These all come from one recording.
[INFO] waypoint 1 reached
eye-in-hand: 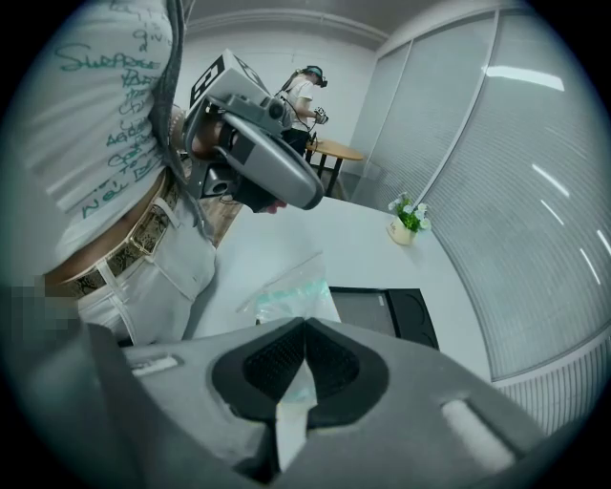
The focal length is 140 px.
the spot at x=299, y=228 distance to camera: 47.1 centimetres.
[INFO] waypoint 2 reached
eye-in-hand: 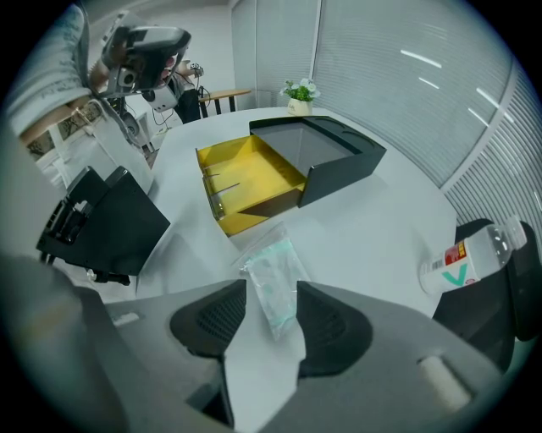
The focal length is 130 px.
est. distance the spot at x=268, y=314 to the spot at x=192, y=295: 9.7 centimetres.
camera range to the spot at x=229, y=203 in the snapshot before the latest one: 168.4 centimetres.
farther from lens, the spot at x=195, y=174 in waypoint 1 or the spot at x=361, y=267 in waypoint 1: The spot at x=361, y=267 in waypoint 1.
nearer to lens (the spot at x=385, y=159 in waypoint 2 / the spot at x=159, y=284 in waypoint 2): The spot at x=159, y=284 in waypoint 2.
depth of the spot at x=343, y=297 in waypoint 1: 27.5 centimetres.
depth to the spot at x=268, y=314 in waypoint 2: 12.5 centimetres.
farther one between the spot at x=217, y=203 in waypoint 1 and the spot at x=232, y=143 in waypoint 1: The spot at x=217, y=203 in waypoint 1.
